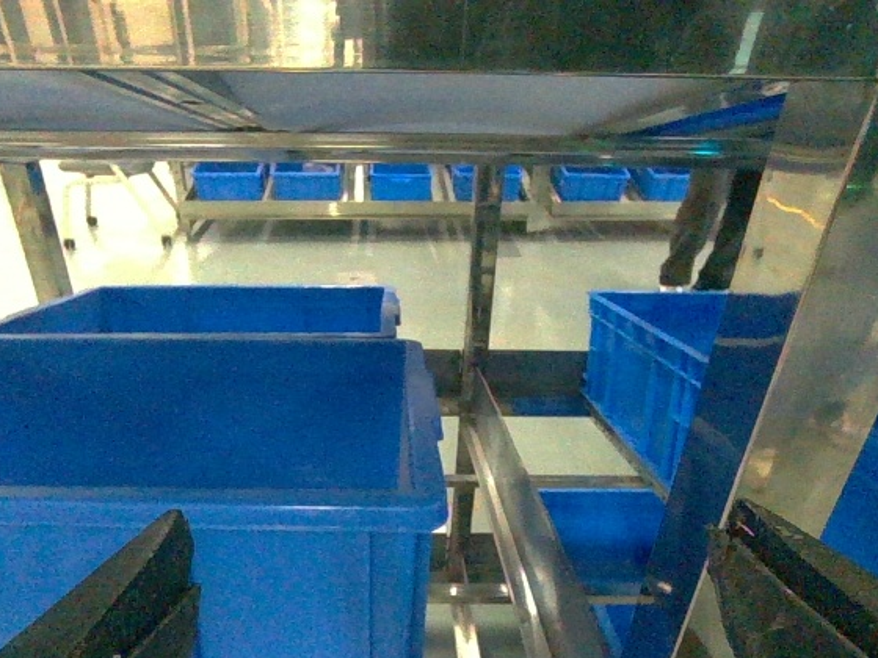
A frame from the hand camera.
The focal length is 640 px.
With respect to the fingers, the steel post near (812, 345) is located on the right.
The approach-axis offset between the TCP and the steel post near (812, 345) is 8.9 centimeters.
